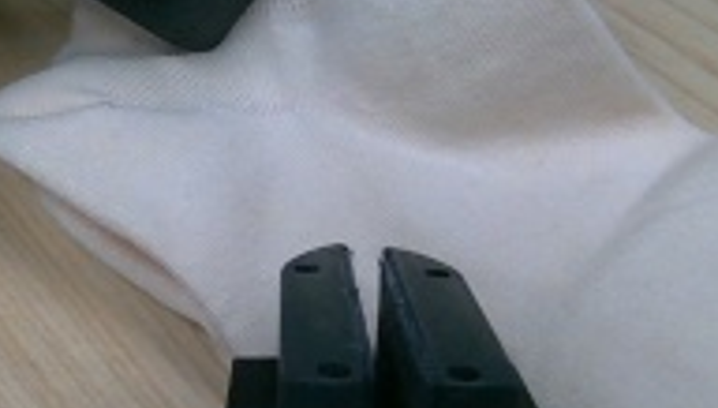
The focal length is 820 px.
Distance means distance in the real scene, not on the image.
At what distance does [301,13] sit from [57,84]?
4.0cm

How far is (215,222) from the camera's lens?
0.110 m

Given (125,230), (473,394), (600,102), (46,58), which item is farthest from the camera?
(46,58)

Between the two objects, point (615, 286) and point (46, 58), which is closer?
point (615, 286)

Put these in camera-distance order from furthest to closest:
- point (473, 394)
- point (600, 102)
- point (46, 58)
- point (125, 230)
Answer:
point (46, 58), point (600, 102), point (125, 230), point (473, 394)

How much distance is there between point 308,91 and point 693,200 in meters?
0.058

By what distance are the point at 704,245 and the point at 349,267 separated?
0.158 ft

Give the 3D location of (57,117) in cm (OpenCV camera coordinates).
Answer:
(-4.4, -1.3, 11.9)

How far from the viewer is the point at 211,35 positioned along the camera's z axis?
0.128 metres

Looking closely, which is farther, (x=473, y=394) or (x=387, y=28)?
(x=387, y=28)

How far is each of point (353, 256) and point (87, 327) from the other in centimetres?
4.1

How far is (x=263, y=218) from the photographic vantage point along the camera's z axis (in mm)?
114

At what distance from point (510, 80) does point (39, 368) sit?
79 mm

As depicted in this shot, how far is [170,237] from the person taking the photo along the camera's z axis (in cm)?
10.4

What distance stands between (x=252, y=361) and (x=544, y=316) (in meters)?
0.038

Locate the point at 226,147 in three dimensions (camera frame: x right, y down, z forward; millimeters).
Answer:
(-20, -8, 121)

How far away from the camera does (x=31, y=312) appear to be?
0.118 meters

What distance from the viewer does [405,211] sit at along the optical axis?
11.7 centimetres

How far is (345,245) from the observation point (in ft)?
0.368

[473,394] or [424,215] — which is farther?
[424,215]

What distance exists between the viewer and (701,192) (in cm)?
11.9

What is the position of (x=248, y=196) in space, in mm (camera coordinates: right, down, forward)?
(-16, -1, 116)

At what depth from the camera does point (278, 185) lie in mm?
118
